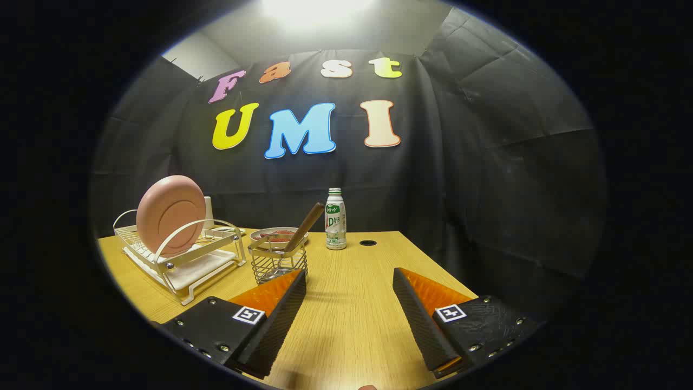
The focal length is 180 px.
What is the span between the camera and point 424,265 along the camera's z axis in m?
0.363

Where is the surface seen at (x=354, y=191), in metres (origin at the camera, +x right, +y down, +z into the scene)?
(0.011, -0.054, 0.788)

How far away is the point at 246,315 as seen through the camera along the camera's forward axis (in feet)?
0.198

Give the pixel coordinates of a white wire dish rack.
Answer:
(184, 260)

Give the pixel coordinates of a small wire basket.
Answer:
(278, 264)

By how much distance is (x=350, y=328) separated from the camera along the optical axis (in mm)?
169

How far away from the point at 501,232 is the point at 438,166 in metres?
0.450

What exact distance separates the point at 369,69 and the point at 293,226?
3.633ft

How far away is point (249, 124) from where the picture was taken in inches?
29.97

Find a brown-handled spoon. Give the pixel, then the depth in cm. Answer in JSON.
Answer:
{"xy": [305, 225], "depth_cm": 23.7}

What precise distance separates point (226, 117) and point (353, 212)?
3.243 feet

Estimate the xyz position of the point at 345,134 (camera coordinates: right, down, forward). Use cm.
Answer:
(-3.2, -36.3, 78.1)

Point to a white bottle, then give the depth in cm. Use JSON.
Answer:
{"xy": [335, 219], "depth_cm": 51.9}

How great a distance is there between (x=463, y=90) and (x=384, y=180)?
646 mm

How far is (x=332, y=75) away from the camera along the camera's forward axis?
77.5 centimetres

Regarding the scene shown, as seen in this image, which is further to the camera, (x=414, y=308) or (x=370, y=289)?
(x=370, y=289)

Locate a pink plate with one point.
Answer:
(170, 214)

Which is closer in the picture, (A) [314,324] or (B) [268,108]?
(A) [314,324]

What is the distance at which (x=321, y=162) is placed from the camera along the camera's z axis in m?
0.783

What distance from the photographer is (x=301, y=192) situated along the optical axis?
78.3 cm

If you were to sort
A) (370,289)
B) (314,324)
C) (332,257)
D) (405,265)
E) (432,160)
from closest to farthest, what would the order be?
(314,324) → (370,289) → (405,265) → (332,257) → (432,160)

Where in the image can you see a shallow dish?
[273,234]

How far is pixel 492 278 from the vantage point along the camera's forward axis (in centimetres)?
43.0
